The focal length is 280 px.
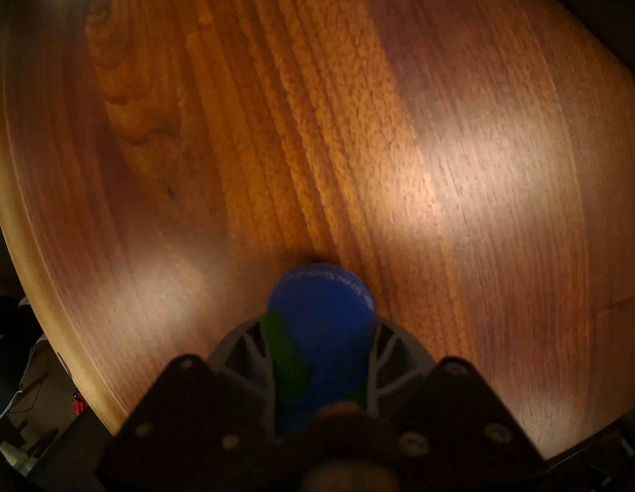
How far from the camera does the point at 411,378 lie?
0.07 metres

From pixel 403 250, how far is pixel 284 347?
2.56 inches

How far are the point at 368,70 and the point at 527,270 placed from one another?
11.3 cm

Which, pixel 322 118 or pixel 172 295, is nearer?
pixel 322 118

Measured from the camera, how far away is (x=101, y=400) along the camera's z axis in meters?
0.17

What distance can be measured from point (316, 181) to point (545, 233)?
0.11 metres

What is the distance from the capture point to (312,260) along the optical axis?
4.92 inches

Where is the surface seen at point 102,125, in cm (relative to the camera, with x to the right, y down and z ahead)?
(-10.6, -5.9, 11.8)

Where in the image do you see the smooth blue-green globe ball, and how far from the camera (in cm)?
(321, 312), 9.3 cm

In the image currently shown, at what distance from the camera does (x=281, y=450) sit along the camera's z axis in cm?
5.1

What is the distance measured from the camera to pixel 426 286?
123 mm

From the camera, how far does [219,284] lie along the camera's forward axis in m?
0.13

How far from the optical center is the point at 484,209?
11.1 cm

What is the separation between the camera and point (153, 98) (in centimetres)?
11.2

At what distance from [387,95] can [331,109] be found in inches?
0.91

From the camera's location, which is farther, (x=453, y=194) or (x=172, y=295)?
(x=172, y=295)

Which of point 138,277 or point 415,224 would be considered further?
point 138,277

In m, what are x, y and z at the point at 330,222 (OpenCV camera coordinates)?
(0.005, -0.010, 0.119)
